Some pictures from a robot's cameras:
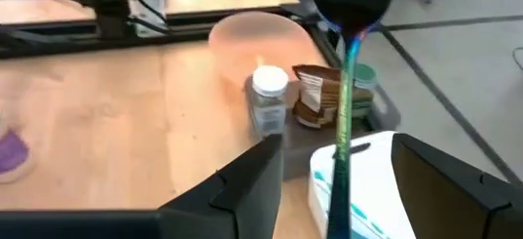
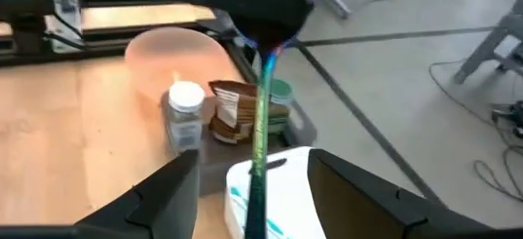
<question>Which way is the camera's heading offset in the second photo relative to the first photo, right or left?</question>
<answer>right</answer>
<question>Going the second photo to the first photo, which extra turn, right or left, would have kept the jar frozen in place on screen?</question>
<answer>right</answer>
